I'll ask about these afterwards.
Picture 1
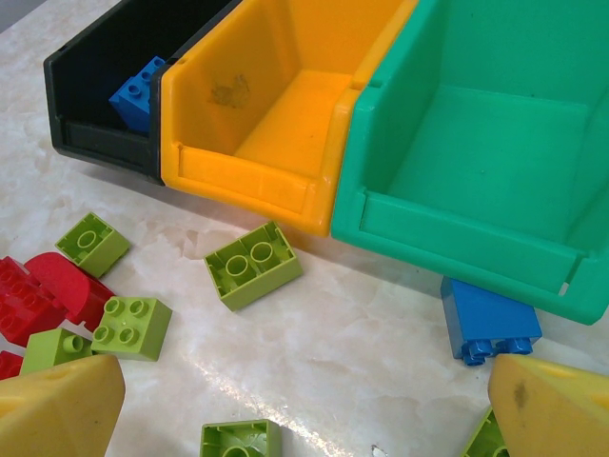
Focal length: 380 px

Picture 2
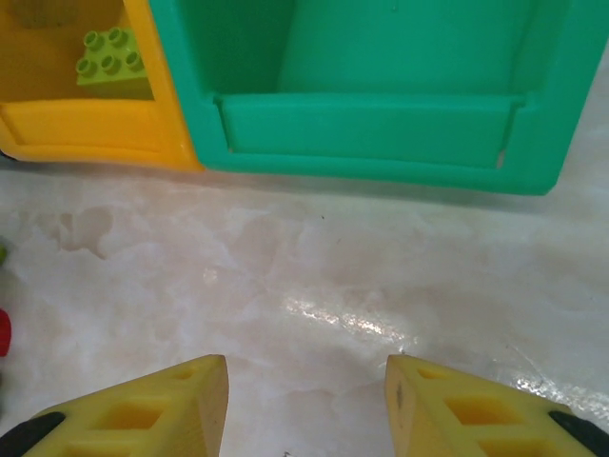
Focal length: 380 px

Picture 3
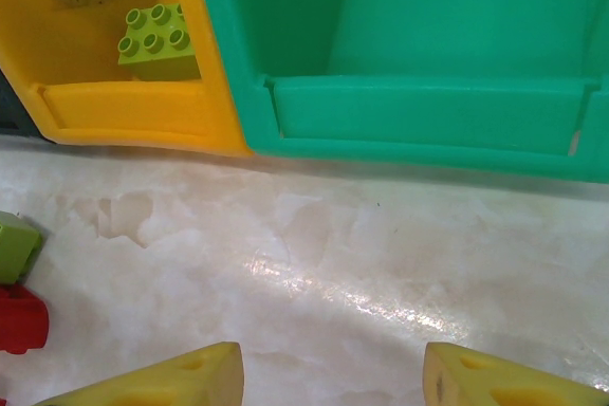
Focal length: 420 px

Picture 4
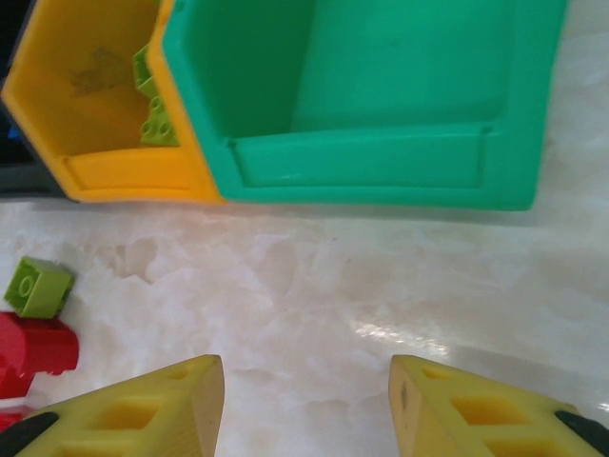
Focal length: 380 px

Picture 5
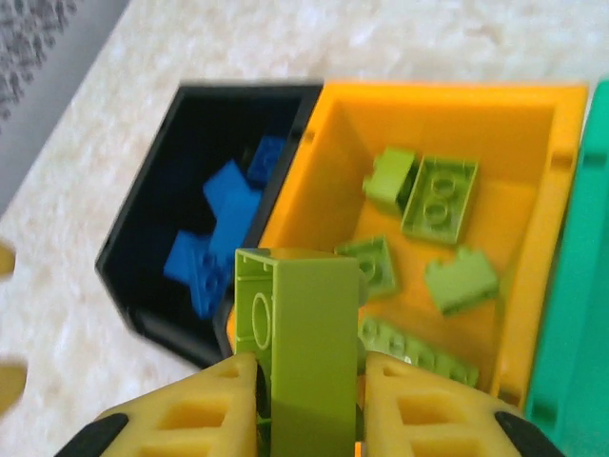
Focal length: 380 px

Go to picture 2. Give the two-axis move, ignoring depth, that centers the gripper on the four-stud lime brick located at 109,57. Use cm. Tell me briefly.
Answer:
You'd go 10.0 centimetres left and 7.1 centimetres up.
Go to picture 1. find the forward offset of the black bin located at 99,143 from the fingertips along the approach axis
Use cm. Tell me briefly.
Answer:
Something like 20.4 centimetres.
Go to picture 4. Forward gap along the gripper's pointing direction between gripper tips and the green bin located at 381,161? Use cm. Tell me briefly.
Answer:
Around 5.7 centimetres forward.
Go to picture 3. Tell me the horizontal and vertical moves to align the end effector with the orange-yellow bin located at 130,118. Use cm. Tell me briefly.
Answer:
You'd go 8.5 centimetres left and 3.0 centimetres up.
